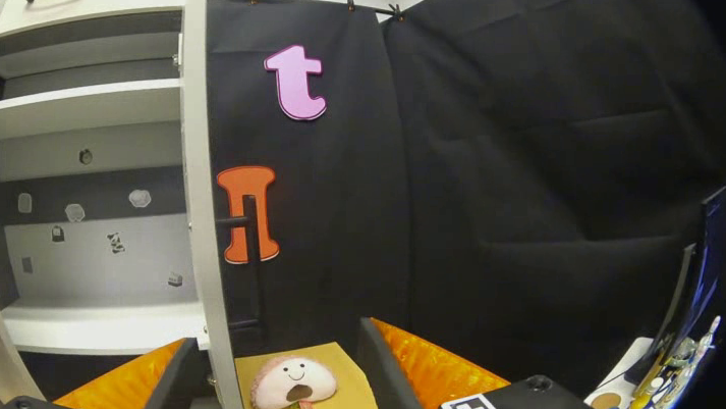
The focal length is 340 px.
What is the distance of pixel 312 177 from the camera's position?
0.85 metres

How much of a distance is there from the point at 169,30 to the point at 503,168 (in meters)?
0.84

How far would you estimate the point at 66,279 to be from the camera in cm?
46.8

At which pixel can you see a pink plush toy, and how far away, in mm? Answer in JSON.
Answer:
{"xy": [292, 382], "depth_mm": 456}

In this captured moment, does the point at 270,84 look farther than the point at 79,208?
Yes

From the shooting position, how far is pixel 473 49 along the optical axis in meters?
0.82

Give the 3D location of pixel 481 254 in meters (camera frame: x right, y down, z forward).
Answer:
(0.347, 0.158, 0.890)

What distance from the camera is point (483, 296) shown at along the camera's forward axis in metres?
0.88

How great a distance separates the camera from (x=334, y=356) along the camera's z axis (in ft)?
2.22

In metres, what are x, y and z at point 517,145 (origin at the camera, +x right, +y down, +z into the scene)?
(0.421, -0.167, 0.786)

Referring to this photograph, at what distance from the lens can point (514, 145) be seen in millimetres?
792

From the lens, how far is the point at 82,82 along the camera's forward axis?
0.43 m

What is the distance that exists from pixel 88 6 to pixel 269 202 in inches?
25.04

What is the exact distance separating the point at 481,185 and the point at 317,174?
1.513 feet

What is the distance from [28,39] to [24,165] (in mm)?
332

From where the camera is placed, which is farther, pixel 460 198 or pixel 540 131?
pixel 460 198

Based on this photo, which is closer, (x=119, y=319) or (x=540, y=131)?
(x=119, y=319)

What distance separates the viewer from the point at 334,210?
89.6cm
